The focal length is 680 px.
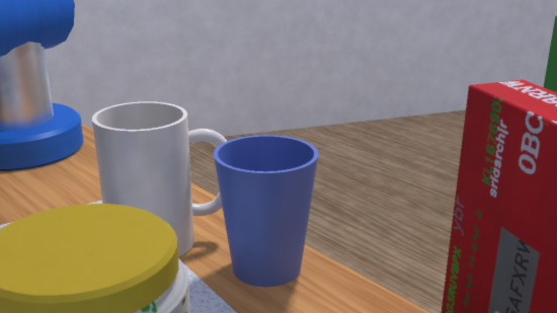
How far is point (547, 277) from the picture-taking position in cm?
31.7

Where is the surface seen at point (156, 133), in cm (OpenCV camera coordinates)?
(-8.8, -1.6, 49.7)

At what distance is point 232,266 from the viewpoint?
0.521 metres

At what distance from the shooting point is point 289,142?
521 millimetres

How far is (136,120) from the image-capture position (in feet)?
1.829

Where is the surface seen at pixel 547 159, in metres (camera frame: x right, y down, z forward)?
(0.124, 0.001, 0.308)

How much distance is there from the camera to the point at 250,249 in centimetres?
49.0

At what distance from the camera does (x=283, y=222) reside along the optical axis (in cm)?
47.9

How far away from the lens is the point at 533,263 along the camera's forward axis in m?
0.325

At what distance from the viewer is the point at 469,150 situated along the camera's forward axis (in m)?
0.366

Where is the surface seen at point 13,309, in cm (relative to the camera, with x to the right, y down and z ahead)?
(-9.3, 5.4, 24.1)

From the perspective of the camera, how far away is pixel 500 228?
347 millimetres
